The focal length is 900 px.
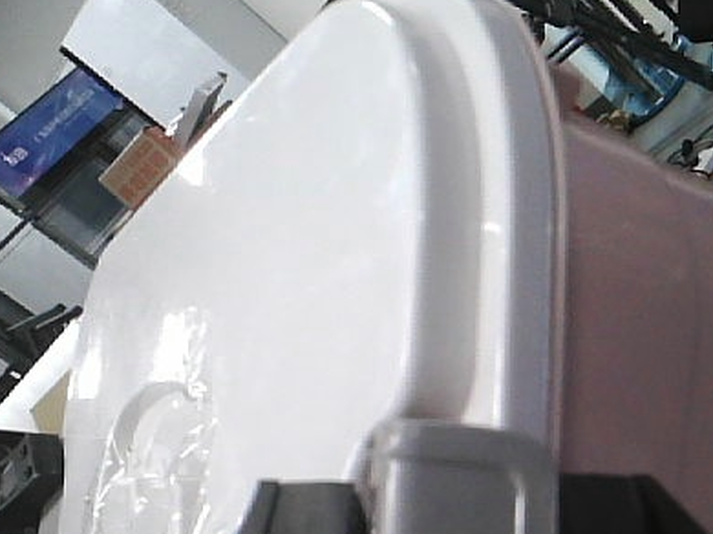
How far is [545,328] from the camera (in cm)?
13.1

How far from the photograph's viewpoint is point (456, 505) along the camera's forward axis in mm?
93

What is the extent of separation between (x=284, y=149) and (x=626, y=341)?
9.8cm

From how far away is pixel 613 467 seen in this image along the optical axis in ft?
0.44

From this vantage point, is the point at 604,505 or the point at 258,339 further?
the point at 258,339

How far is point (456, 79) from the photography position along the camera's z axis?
16.4 cm

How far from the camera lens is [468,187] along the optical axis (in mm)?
149

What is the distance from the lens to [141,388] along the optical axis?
0.837ft

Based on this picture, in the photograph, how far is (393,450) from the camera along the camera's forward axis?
0.10m

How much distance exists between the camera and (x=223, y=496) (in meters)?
0.19

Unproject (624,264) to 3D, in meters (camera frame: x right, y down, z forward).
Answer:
(0.044, 0.000, 0.144)

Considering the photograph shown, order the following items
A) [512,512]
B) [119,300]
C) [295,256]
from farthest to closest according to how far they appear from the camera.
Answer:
[119,300]
[295,256]
[512,512]

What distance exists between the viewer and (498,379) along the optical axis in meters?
0.13

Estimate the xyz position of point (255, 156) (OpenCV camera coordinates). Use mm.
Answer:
(-24, -27, 224)

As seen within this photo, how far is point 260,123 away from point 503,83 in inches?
3.48

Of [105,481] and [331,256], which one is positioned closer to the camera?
[331,256]

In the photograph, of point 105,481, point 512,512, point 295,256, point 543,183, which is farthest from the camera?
point 105,481

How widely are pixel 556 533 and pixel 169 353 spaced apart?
165 millimetres

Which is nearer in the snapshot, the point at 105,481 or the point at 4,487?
the point at 105,481

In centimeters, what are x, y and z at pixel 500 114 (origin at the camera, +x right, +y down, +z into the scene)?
(2.4, -2.6, 15.2)

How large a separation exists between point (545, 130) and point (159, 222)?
174 millimetres

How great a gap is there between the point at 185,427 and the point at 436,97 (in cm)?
10.2

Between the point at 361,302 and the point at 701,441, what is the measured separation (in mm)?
62
